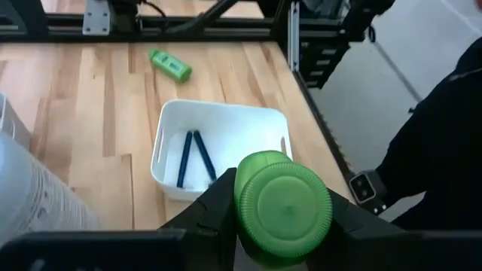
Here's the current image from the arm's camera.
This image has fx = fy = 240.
What would you say the width of the green Pert bottle seen at 171,66 is? No need to be exact.
=> approximately 4 centimeters
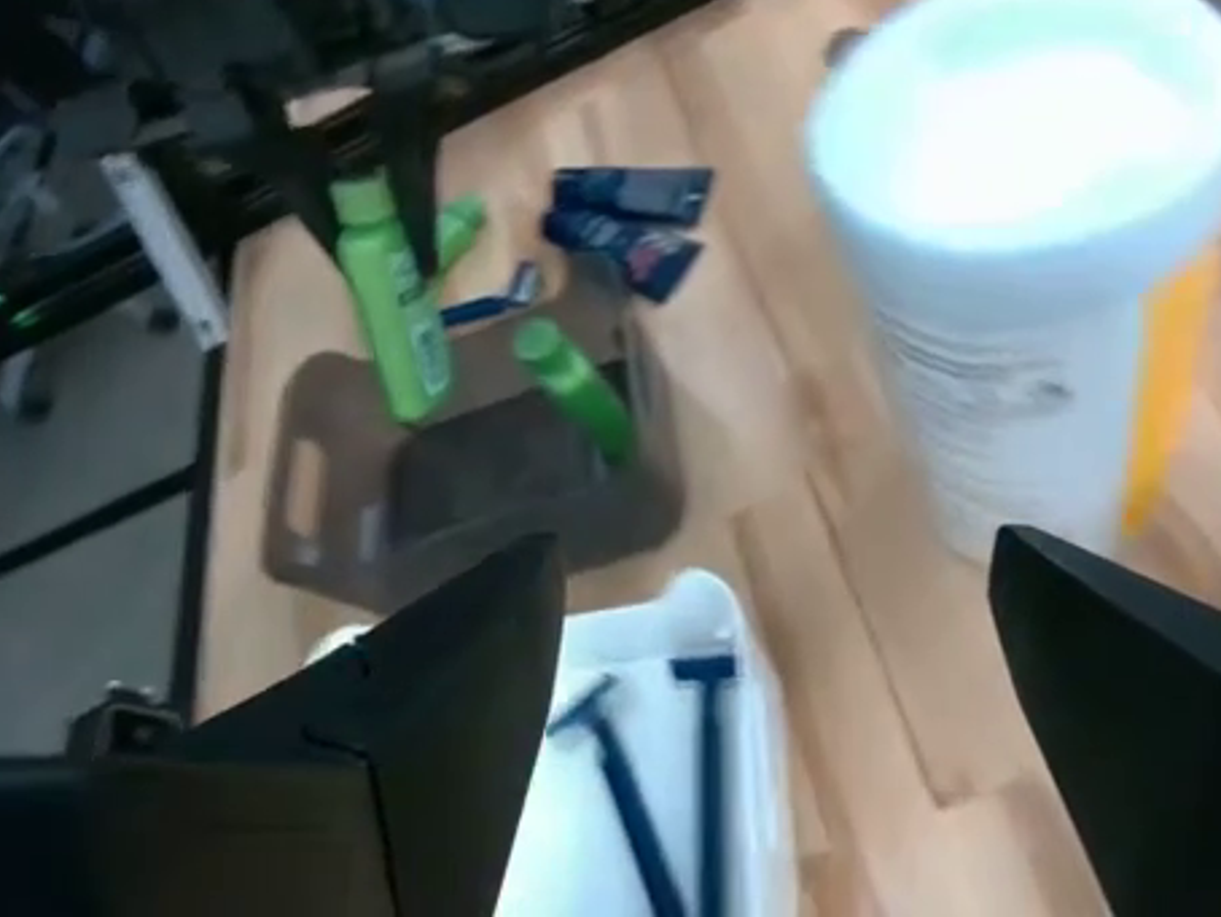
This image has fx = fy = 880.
What would you say the width of the green Pert shampoo bottle seen at 375,256 is? No need to be exact.
=> approximately 3 centimeters
